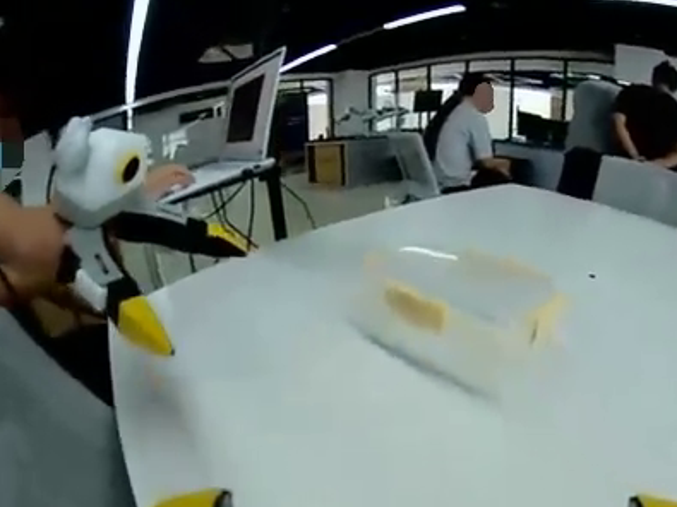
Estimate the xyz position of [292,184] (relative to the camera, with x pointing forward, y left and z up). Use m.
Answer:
(5.441, 0.731, 1.066)

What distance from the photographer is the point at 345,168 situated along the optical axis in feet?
15.514

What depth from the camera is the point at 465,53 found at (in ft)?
15.355

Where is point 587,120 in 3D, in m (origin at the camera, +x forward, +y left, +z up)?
(1.670, -1.382, 0.880)

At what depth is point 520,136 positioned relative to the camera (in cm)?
380.6

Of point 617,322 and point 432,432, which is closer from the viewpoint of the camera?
point 432,432

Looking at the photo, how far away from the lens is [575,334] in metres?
0.307

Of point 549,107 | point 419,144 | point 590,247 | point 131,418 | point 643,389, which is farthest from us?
point 549,107

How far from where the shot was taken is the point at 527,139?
374.7 centimetres

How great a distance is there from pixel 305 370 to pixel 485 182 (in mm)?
1762

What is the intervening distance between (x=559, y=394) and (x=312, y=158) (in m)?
5.225

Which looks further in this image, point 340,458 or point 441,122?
point 441,122

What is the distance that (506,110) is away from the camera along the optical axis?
15.080ft

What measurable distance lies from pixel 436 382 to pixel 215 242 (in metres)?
0.245

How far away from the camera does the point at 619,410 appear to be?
0.664 ft

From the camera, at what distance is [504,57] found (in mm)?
4341

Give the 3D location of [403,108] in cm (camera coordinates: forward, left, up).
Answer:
(522.4, -88.3, 227.5)

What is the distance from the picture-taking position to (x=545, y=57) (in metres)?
3.919

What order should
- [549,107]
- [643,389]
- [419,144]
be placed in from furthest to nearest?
[549,107] > [419,144] > [643,389]

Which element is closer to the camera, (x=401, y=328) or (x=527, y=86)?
(x=401, y=328)

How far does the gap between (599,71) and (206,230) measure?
17.045ft

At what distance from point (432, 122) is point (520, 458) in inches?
75.18

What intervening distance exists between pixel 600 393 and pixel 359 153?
4.748m
